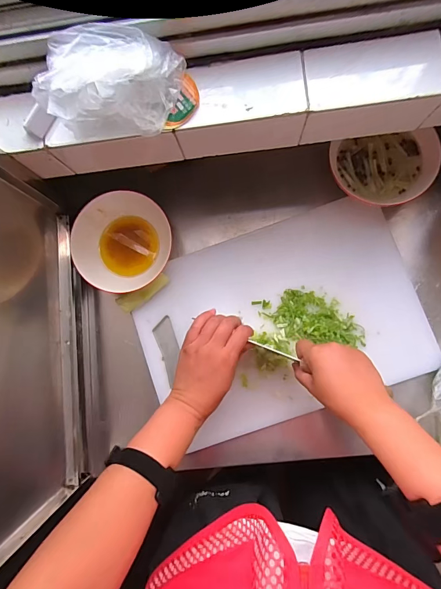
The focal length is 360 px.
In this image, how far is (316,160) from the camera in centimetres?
59.3

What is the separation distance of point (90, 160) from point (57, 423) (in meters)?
0.387

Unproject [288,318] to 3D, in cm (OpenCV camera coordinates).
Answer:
(10.5, 3.7, 55.9)

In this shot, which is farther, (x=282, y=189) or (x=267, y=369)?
(x=282, y=189)

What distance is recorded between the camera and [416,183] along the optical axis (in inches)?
21.17

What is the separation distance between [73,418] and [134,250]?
274 millimetres

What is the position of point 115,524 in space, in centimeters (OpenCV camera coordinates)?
(-9.7, 21.2, 33.1)

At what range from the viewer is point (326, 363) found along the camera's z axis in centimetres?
42.8

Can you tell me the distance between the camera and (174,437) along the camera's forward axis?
0.415 meters

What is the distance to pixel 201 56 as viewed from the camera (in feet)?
1.321

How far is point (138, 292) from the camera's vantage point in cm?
56.8

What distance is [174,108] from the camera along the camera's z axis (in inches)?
15.91

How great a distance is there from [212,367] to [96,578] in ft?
0.754

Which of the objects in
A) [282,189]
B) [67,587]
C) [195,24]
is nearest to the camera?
[67,587]

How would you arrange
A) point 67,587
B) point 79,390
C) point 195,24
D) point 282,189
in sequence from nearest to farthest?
1. point 67,587
2. point 195,24
3. point 79,390
4. point 282,189

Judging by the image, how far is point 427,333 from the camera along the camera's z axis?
1.784 feet

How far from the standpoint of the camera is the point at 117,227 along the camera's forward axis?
0.582m

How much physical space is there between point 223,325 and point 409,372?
0.307m

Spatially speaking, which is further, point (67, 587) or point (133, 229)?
point (133, 229)

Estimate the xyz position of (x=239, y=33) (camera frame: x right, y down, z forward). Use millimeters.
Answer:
(21, -282, 389)

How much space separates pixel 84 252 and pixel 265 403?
36.7cm

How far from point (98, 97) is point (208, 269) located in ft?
0.945

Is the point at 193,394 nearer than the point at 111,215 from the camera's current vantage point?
Yes
